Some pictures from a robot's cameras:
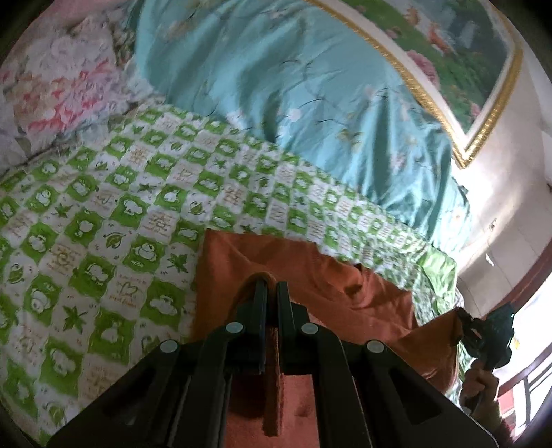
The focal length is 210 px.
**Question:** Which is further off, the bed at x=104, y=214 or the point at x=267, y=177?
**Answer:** The point at x=267, y=177 sits farther back.

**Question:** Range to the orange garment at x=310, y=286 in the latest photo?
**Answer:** Maybe 30.6 centimeters.

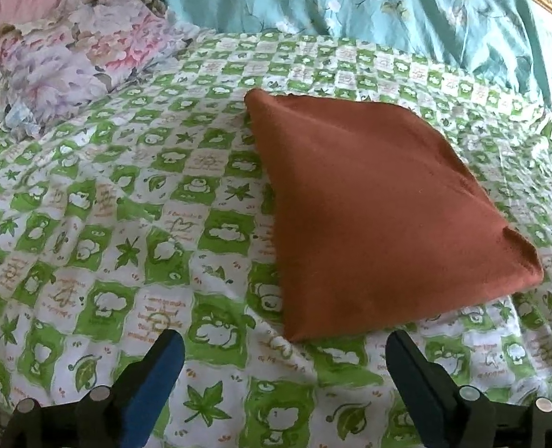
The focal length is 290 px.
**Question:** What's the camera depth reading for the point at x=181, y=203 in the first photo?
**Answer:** Estimated at 27.0 centimeters.

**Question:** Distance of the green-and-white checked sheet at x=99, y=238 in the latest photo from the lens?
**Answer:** Around 21.5 centimeters.

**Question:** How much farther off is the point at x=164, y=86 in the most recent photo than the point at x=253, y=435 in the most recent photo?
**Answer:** The point at x=164, y=86 in the most recent photo is 32.4 centimeters farther back.

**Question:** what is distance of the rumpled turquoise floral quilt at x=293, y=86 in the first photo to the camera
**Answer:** Roughly 34.4 centimeters.

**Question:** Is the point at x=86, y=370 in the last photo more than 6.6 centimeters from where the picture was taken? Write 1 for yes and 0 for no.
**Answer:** 1

